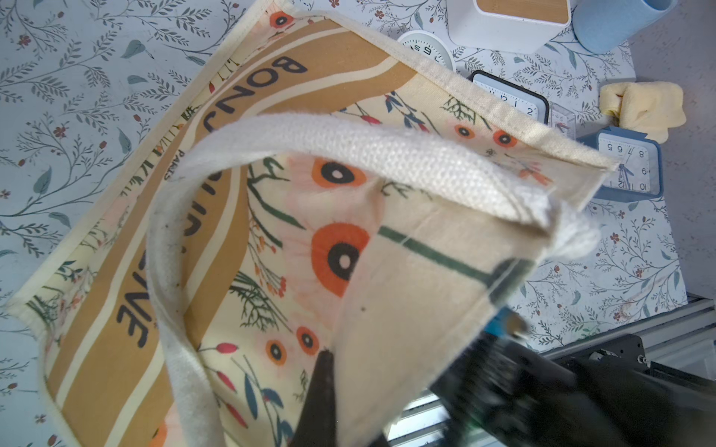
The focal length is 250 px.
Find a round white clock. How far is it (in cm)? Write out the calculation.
Position in the image: (421, 41)
Opposite edges: (405, 32), (452, 58)
Apparent span = √((452 - 405)² + (58 - 32)²) = 54 px
Actual span ≈ 7.6 cm
Depth = focal length × actual span / apparent span = 250 × 7.6 / 54 = 35.2 cm
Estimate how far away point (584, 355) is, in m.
0.396
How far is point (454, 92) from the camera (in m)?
0.189
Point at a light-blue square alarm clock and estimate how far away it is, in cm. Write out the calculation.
Position in the image: (635, 183)
Opposite edges: (616, 126), (626, 201)
Apparent span = √((626 - 616)² + (201 - 126)²) = 76 px
Actual span ≈ 12.2 cm
Depth = focal length × actual span / apparent span = 250 × 12.2 / 76 = 40.1 cm
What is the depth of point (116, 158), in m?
0.311
